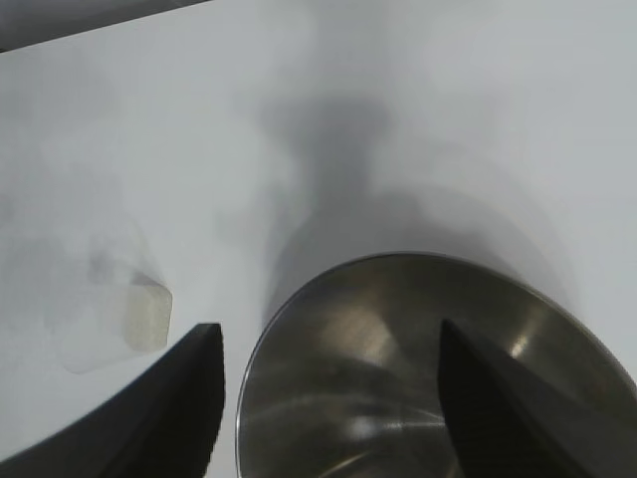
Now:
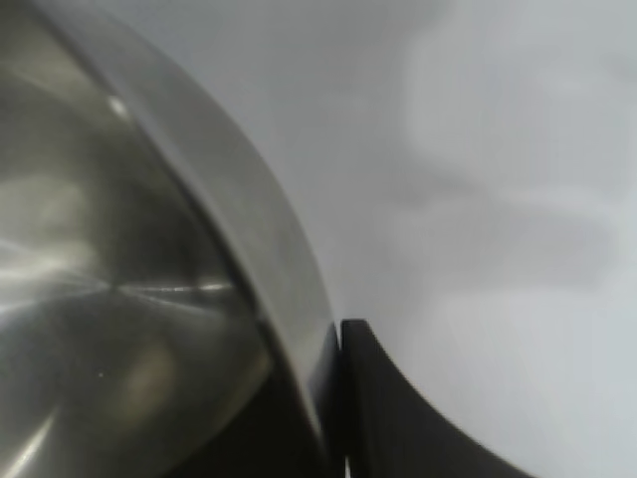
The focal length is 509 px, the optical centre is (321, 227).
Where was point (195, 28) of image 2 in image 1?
[280, 247]
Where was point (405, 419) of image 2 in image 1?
on the gripper
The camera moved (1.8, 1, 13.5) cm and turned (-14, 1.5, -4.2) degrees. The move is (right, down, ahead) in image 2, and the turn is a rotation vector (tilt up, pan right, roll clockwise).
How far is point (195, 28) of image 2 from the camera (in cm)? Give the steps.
Match in image 1: (280, 247)
Lens distortion: small
With the camera's turn undone = (280, 247) rotated by (14, -1.5, 4.2) degrees = (269, 117)
Disparity in y = 117 - 28 = 89 px
Pixels from centre = 117 - 227 = -110 px
Depth = (focal length * move down - pixels from centre * move ahead) / disparity = (509 * 1 - (-110) * 13.5) / 89 = (509 - (-1485)) / 89 = 1994 / 89 = 22.4 cm
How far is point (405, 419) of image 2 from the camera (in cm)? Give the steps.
Match in image 1: it moves with the camera, so can't triangulate
Estimated depth ≈ 7.7 cm
